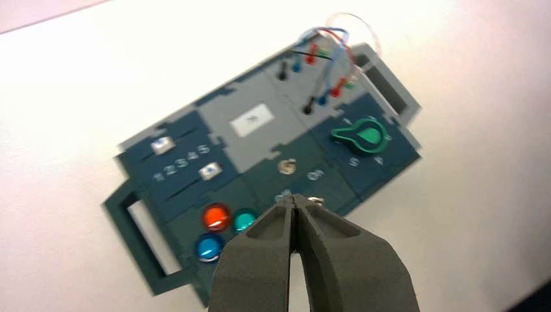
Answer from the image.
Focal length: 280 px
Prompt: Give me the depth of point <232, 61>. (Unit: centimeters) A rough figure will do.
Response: Roughly 46 cm.

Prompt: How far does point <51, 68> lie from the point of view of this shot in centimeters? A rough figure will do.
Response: I'd say 44 cm.

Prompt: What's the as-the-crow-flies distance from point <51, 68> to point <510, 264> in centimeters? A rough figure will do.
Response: Straight line: 77 cm.

